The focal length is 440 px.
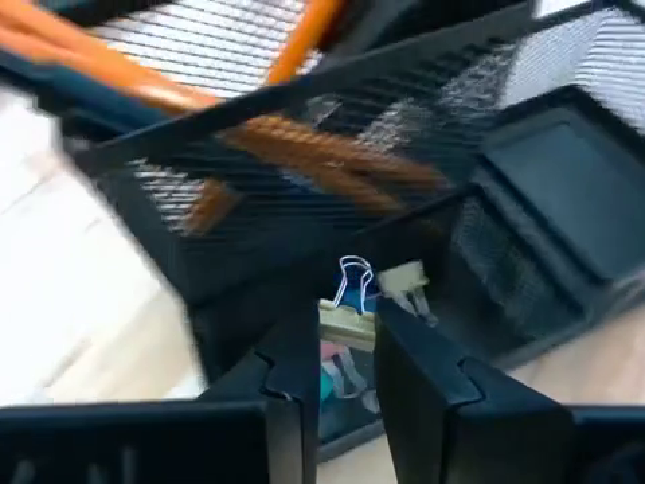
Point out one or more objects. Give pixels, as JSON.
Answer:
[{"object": "binder clip", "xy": [355, 299]}]

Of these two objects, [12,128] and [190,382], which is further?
[12,128]

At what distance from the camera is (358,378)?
142 millimetres

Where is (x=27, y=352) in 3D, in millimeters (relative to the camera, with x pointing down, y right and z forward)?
(43, -113, 163)

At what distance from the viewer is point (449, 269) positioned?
0.521ft

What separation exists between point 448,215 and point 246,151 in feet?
0.284

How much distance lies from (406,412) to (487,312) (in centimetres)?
8.1

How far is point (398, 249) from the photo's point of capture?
16.0 centimetres

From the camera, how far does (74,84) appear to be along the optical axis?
8.1 cm

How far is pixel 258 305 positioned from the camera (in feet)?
0.489

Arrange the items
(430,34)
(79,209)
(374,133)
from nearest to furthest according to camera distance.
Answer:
(430,34), (374,133), (79,209)

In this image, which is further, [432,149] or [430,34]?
[432,149]

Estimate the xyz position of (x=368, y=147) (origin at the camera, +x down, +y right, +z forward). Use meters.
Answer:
(-0.026, 0.013, 0.122)

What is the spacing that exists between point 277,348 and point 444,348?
30 millimetres

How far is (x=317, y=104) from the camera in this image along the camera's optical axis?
0.101m

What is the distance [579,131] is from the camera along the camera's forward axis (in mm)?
204

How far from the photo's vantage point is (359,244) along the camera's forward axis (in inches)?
6.09

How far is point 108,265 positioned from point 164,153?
0.372ft
